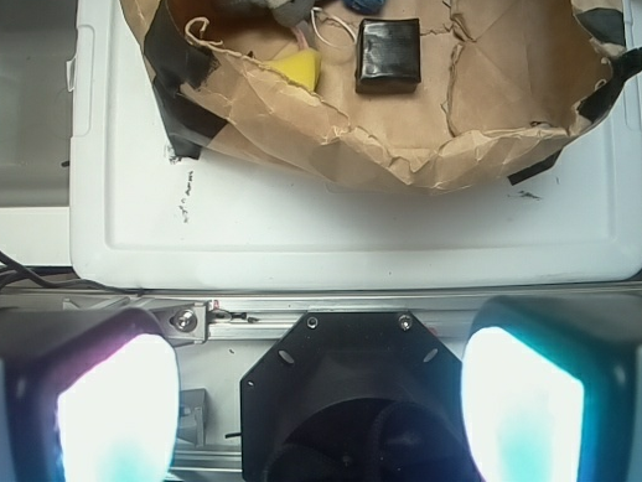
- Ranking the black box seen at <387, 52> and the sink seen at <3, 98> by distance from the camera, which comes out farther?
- the sink
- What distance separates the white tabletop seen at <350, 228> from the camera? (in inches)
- about 11.2 in
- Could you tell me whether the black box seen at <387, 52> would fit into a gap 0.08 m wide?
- yes
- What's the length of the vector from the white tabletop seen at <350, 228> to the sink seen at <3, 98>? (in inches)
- about 13.6 in
